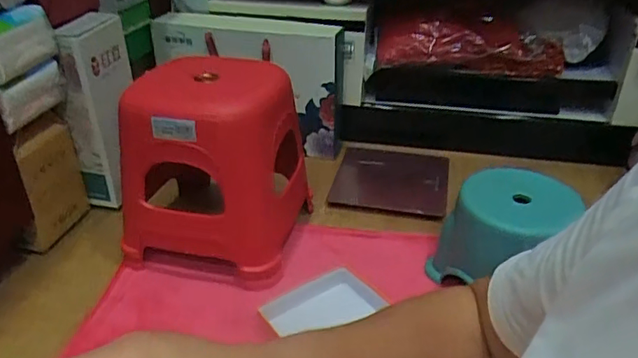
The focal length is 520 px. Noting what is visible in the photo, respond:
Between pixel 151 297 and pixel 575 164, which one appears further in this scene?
pixel 575 164

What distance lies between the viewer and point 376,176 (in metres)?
1.470

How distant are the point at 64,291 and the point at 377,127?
86.3 cm

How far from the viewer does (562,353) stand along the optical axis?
268mm

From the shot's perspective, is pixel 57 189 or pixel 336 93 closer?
pixel 57 189

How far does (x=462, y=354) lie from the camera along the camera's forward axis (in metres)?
0.376

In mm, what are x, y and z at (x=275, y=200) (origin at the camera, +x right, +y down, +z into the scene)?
(-89, 43, 1066)

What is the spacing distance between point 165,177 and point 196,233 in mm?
260

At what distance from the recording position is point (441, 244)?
936 mm

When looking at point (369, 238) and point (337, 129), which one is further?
point (337, 129)

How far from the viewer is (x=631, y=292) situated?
250mm

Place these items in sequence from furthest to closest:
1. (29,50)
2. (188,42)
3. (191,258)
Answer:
1. (188,42)
2. (191,258)
3. (29,50)

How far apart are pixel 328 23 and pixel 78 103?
2.012 feet

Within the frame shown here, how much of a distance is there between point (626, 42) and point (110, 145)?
1.234 m

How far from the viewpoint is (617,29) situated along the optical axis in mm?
1285

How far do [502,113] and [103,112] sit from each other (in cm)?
96.9

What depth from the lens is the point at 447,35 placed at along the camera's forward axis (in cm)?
124.7

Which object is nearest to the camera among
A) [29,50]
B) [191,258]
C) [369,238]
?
[29,50]

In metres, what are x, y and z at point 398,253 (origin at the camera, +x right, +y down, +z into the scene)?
(0.158, 0.148, 1.043)

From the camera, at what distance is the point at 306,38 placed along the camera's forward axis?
1253mm

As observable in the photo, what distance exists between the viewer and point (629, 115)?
1.255 meters

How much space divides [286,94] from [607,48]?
0.877 meters

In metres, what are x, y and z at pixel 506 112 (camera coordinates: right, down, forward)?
(0.491, -0.175, 1.373)
